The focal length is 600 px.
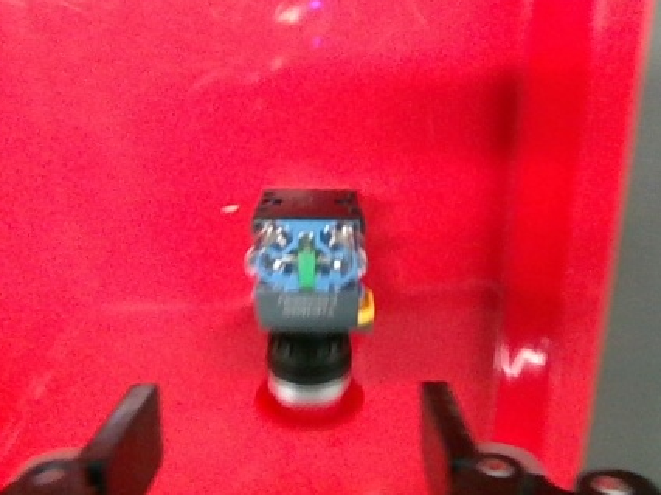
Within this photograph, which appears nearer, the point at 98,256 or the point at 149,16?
the point at 149,16

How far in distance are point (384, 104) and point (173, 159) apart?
72mm

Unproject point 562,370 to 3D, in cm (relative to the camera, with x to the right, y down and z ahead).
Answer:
(7.6, 4.0, 20.1)

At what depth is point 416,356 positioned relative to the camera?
9.08 inches

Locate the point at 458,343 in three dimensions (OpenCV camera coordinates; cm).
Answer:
(4.8, 3.6, 22.8)

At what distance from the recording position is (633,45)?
15.8cm

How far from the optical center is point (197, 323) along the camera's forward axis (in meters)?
0.225

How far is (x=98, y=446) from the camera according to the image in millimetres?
127

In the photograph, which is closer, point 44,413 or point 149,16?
point 149,16

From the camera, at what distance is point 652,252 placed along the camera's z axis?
21.4 cm

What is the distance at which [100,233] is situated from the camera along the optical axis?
0.210 meters

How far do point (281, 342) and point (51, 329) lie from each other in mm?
91

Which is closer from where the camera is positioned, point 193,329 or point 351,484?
point 193,329

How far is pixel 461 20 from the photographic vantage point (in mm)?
180

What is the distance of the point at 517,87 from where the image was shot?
18.9 cm

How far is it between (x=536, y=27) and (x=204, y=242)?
12.9cm

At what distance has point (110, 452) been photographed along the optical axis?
12.6 centimetres

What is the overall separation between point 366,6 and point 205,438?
0.175 metres

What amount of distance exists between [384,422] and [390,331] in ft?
0.137

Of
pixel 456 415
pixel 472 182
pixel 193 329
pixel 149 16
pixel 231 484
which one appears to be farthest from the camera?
pixel 231 484

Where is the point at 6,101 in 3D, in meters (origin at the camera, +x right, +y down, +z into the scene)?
(-0.105, -0.047, 0.191)

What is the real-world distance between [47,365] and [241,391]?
7.4 centimetres

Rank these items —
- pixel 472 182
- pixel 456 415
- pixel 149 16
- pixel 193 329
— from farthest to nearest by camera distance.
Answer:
pixel 193 329 > pixel 472 182 > pixel 149 16 > pixel 456 415
